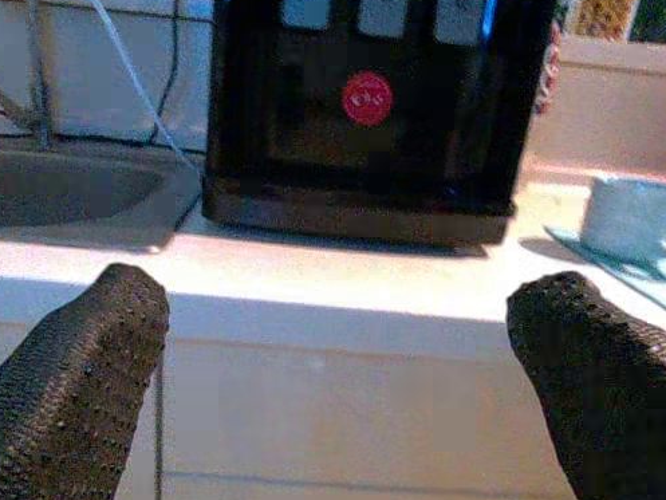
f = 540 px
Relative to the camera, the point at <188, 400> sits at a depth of 386mm.
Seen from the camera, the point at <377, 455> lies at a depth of 413mm.
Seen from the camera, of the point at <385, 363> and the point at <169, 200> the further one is the point at <169, 200>.
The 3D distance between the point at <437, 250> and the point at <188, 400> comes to 258mm.
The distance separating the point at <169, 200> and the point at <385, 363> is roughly 299mm.
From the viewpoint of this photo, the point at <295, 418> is 397mm away.
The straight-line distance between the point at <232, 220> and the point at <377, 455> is 230mm.
